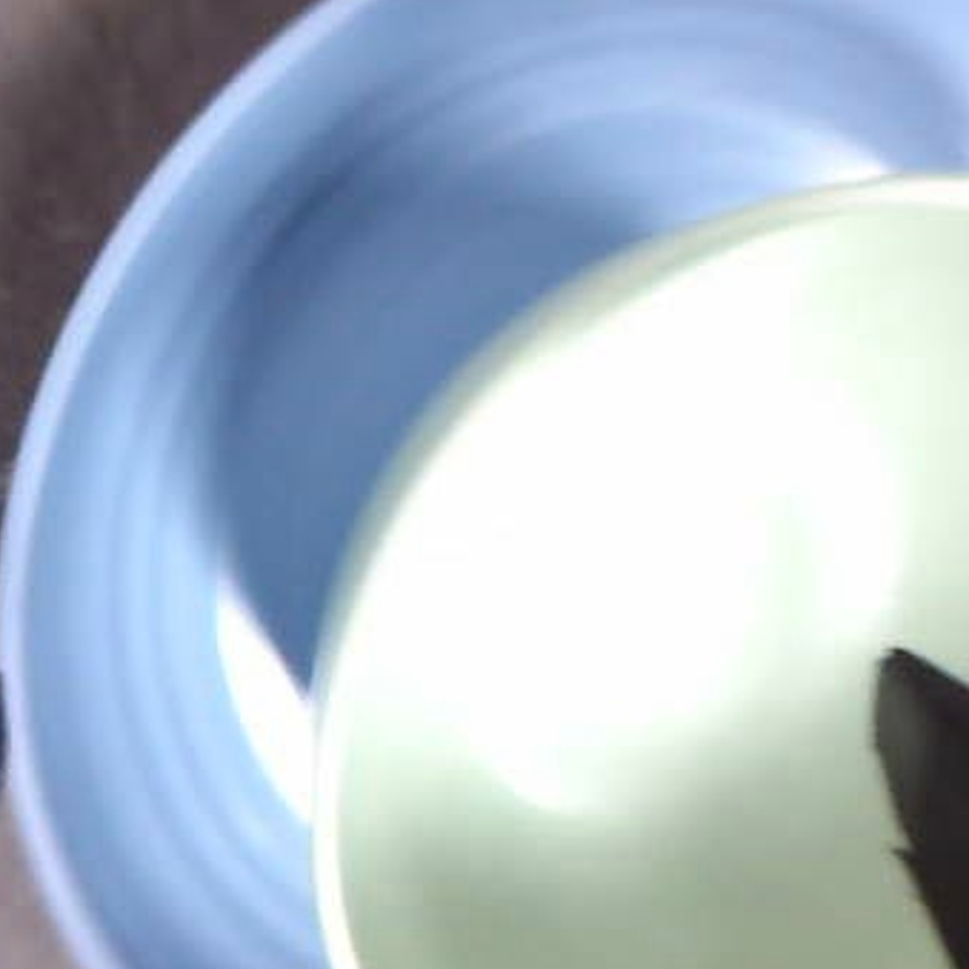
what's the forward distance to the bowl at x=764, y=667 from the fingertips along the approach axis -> About 0.081 metres.
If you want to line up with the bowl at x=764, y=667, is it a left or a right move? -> Going by the photo, right.
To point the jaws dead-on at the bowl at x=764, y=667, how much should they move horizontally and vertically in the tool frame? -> Go 0.052 metres to the right and 0.049 metres down.
